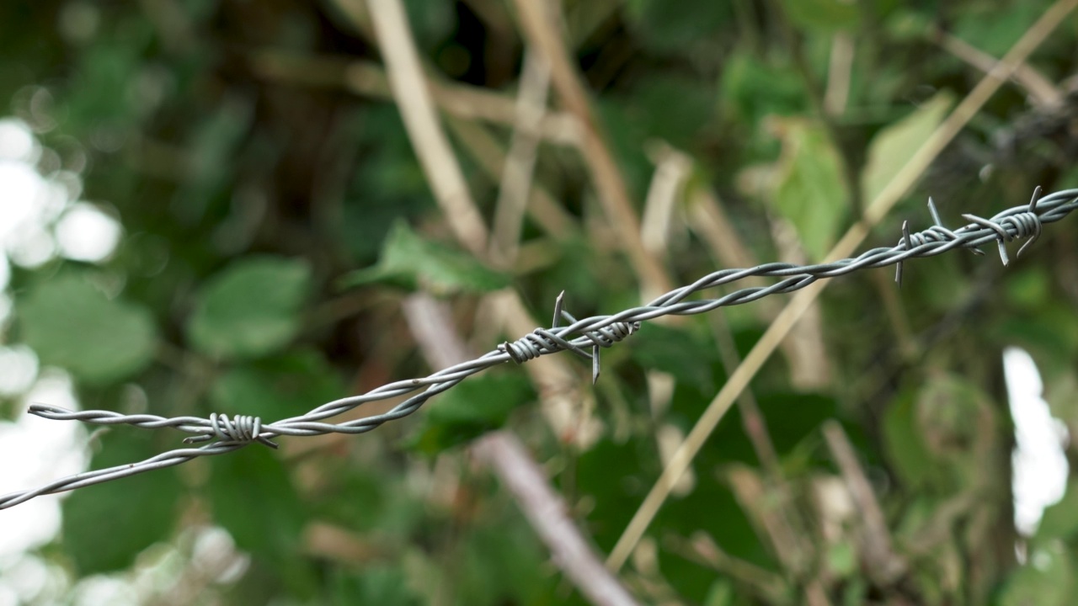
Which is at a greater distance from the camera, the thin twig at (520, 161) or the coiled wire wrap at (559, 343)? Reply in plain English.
The thin twig, by depth.
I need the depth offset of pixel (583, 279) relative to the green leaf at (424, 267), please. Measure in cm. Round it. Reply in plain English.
18cm farther.
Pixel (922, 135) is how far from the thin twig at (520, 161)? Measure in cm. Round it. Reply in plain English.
Looks like 22cm.
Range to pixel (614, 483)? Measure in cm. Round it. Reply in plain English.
41cm or so.
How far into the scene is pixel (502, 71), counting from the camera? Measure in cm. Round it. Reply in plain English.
It's 66cm away.
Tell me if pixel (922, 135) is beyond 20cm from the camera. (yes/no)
yes
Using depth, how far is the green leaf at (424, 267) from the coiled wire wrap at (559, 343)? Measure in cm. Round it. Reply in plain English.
Looks like 9cm.
